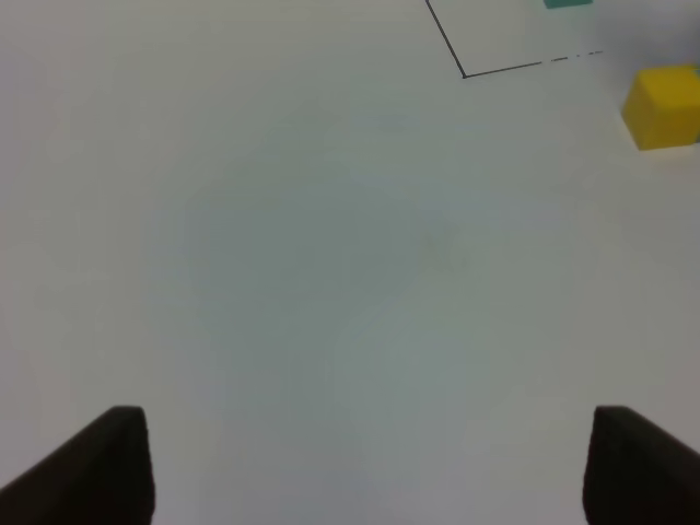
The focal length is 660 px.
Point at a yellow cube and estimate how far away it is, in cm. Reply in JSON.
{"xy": [662, 106], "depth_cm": 46.7}
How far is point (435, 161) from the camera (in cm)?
48.4
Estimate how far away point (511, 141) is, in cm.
49.7
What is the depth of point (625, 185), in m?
0.468
